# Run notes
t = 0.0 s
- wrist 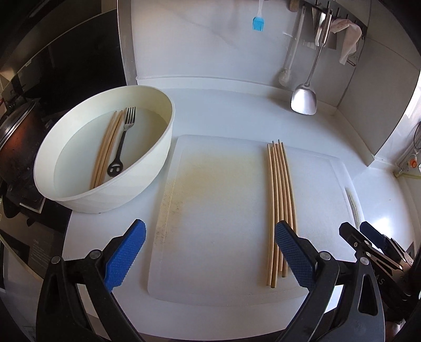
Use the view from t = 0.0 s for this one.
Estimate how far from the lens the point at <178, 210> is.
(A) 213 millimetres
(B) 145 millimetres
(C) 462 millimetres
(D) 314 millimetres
A
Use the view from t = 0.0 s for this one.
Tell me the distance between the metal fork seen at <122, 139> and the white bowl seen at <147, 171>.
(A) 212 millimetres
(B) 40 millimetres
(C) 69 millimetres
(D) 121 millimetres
D
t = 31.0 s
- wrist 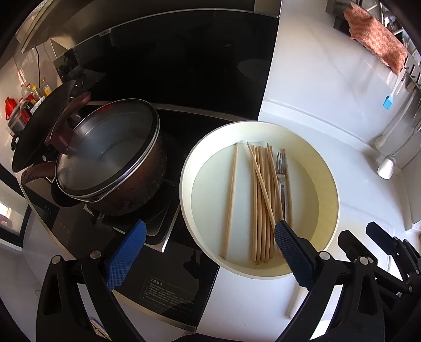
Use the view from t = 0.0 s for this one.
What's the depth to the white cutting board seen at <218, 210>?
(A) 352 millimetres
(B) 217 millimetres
B
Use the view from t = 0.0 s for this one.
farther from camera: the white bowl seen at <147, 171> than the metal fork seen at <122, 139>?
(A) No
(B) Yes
A
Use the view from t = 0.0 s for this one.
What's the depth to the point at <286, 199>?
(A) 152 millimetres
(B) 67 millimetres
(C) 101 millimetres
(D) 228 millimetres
D
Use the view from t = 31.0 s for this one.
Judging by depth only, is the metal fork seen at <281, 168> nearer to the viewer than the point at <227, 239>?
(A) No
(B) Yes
A
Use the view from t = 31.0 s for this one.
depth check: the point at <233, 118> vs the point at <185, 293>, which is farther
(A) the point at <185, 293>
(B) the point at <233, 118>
B
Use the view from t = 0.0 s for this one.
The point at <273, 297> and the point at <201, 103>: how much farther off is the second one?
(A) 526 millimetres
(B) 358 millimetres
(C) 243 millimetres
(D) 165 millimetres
C
